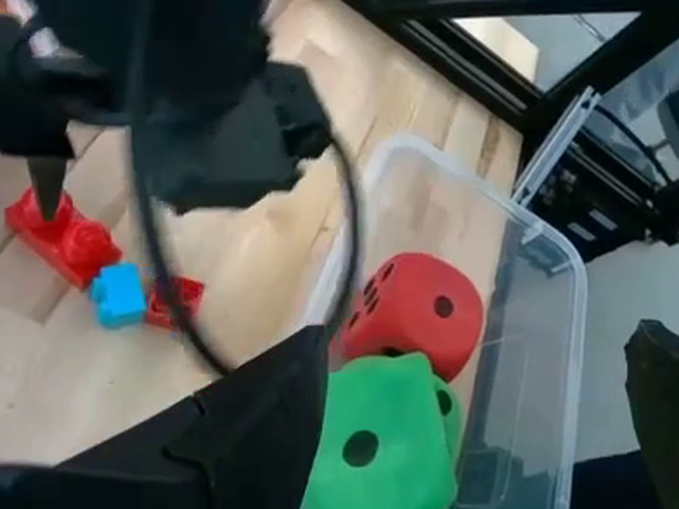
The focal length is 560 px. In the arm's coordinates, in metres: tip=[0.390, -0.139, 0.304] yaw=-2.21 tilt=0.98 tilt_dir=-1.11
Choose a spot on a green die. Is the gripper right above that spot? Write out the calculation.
Green die: at (381, 483)
Where the gripper would land: (153, 478)
Gap right in the image ≈ 0.077 m
Gap up in the image ≈ -0.009 m
Image right, in the arm's axes = (cos(yaw), sin(yaw)) = (cos(-2.21), sin(-2.21)) = (-0.597, -0.803)
Image up, in the arm's axes = (-sin(yaw), cos(yaw)) = (0.803, -0.597)
Move = gap right · image right + gap up · image up = 0.077 · (-0.597, -0.803) + (-0.009) · (0.803, -0.597) = (-0.053, -0.056) m
Target = tip + move = (0.390, -0.139) + (-0.053, -0.056) = (0.337, -0.195) m
Length of the move = √((-0.053)² + (-0.056)²) = 0.077 m
Lined up (within 0.02 m)? 0.077 ≥ 0.02, so no
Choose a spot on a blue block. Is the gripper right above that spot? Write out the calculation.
Blue block: at (116, 293)
Where the gripper would land: (153, 478)
Gap right in the image ≈ -0.048 m
Gap up in the image ≈ 0.101 m
Image right, in the arm's axes = (cos(yaw), sin(yaw)) = (cos(-2.21), sin(-2.21)) = (-0.597, -0.803)
Image up, in the arm's axes = (-sin(yaw), cos(yaw)) = (0.803, -0.597)
Move = gap right · image right + gap up · image up = -0.048 · (-0.597, -0.803) + 0.101 · (0.803, -0.597) = (0.110, -0.022) m
Target = tip + move = (0.390, -0.139) + (0.110, -0.022) = (0.500, -0.161) m
Length of the move = √(0.110² + (-0.022)²) = 0.112 m
Lined up (within 0.02 m)? 0.112 ≥ 0.02, so no
